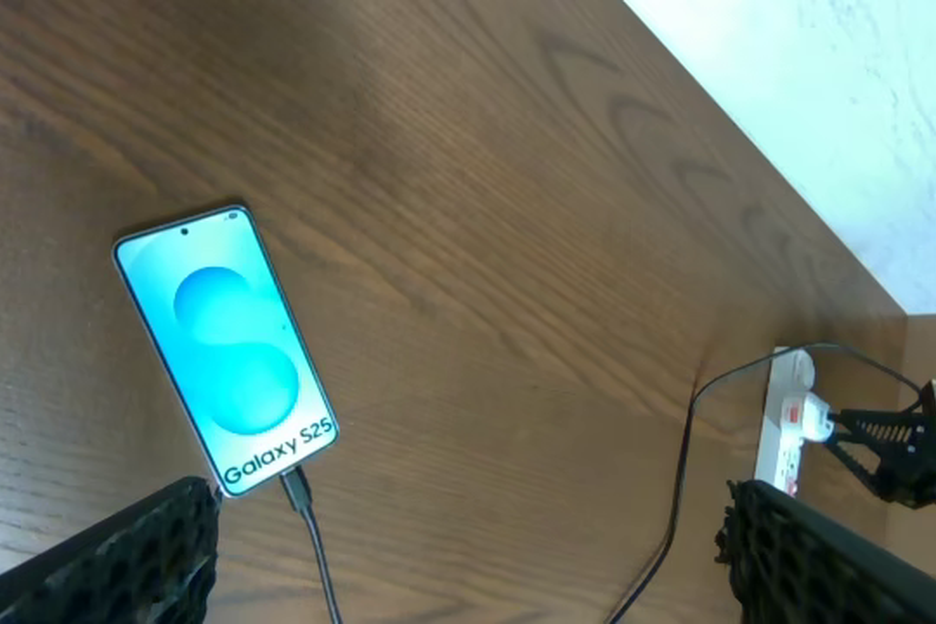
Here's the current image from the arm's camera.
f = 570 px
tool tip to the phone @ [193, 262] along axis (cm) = 20
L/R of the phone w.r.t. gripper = left
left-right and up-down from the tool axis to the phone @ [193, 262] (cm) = 14 left, 3 down
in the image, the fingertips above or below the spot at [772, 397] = below
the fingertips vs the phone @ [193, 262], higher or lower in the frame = lower
